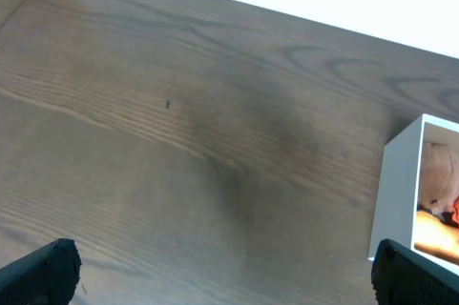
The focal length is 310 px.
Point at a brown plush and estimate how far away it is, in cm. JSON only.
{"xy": [442, 169], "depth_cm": 38.9}
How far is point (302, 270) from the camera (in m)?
0.416
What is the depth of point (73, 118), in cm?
50.1
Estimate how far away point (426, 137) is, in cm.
42.3
